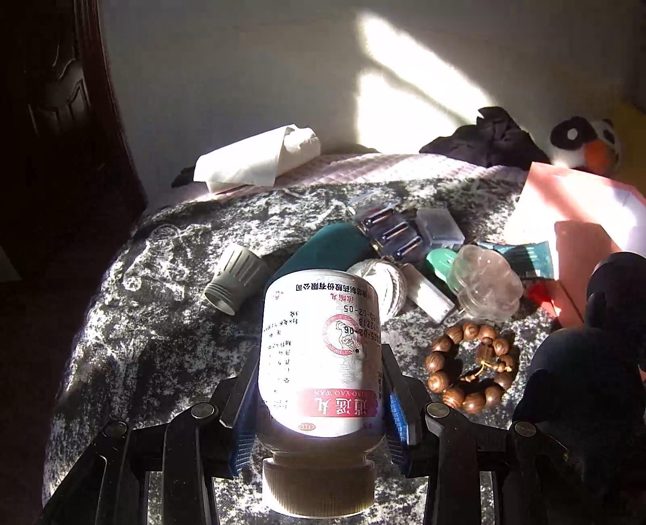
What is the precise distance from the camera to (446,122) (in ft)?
2.056

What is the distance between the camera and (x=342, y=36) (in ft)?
1.561

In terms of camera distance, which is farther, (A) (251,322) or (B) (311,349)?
(A) (251,322)

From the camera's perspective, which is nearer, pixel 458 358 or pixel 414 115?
pixel 458 358

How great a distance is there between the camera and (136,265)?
0.408m

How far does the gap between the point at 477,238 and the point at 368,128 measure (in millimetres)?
440

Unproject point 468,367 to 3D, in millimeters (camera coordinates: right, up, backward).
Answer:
(146, -93, -232)

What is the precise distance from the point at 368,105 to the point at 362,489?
72.9 cm

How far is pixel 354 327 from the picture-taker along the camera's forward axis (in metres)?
0.095

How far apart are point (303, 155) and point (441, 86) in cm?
44.0

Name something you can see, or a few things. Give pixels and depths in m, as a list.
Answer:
- white-labelled brown medicine bottle (319, 347): 0.089 m

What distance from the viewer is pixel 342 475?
0.236ft

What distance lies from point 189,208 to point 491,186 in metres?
0.602

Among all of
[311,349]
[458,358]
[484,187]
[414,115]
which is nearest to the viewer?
[311,349]

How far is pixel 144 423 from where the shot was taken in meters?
0.227

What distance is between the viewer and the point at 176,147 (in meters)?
0.633

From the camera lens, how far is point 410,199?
432 millimetres

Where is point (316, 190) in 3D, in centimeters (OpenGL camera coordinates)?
(-0.3, 14.1, -47.0)
